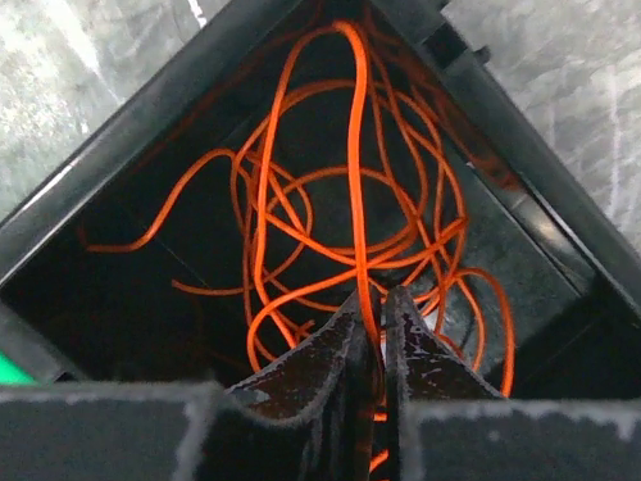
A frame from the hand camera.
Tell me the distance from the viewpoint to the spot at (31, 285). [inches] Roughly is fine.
roughly 5 inches
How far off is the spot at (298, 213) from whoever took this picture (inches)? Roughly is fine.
roughly 8 inches
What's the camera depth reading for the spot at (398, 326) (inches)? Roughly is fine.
roughly 4 inches
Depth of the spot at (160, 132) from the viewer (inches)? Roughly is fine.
roughly 5 inches
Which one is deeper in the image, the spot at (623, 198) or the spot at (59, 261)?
the spot at (623, 198)
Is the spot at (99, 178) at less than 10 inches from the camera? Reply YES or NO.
YES
